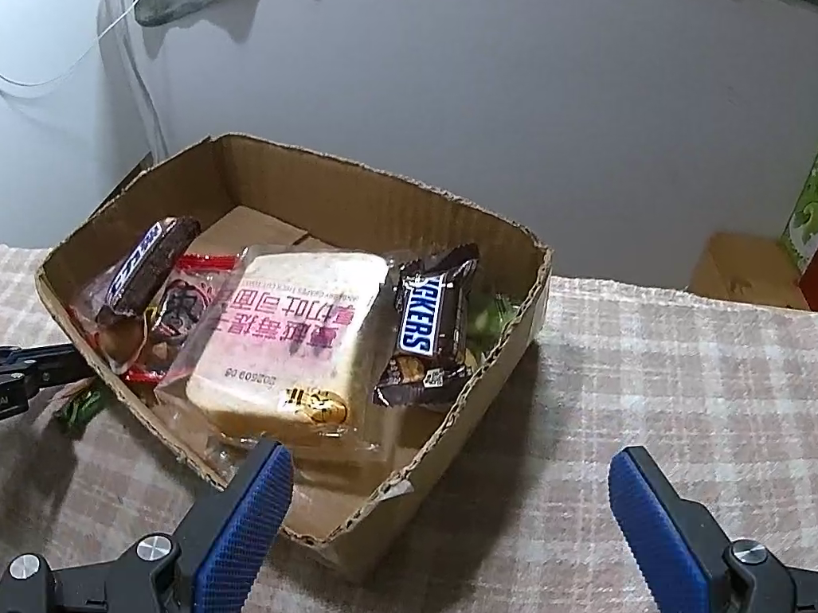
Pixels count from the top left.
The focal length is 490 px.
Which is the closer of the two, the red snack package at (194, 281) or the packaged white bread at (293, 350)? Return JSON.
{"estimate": "packaged white bread"}
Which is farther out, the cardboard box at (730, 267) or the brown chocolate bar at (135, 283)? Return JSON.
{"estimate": "cardboard box"}
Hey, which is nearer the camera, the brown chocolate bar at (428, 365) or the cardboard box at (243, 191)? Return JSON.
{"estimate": "brown chocolate bar"}
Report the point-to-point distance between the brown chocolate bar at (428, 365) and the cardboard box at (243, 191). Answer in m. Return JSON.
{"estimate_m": 0.222}
